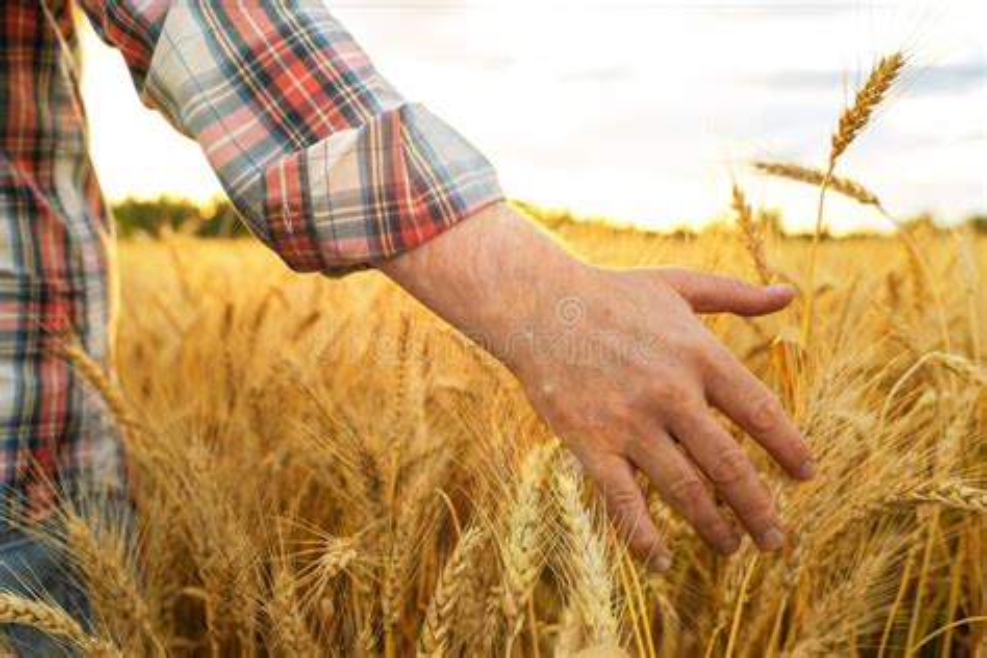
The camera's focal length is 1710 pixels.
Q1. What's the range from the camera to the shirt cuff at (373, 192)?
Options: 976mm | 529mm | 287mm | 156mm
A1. 976mm

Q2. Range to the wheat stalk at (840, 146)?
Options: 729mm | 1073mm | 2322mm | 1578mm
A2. 1073mm

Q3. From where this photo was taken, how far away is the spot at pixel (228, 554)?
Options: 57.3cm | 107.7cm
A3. 107.7cm

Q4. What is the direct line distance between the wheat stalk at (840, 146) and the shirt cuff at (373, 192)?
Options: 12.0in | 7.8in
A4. 12.0in

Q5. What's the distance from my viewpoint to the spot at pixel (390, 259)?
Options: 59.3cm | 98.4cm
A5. 98.4cm

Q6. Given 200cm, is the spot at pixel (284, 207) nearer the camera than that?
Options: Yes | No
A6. Yes

